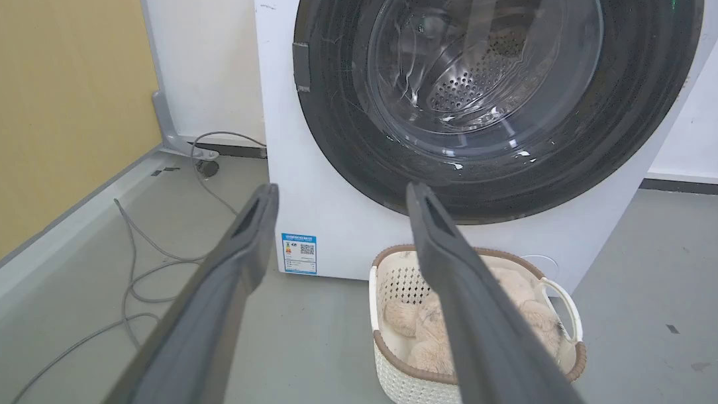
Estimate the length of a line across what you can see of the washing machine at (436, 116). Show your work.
Physical size ~ 59.7 cm
Endpoints: (264, 116), (675, 116)
Size in the image = 675 - 264 = 411 px
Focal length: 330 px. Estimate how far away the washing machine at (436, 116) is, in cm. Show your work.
Depth = focal length * physical size / size in the image = 330 * 59.7 / 411 = 47.9 cm
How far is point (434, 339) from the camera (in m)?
0.51
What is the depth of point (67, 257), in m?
0.76
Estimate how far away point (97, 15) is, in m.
0.79
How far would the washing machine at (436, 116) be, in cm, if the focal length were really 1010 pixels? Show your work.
Depth = focal length * physical size / size in the image = 1010 * 59.7 / 411 = 146.7 cm
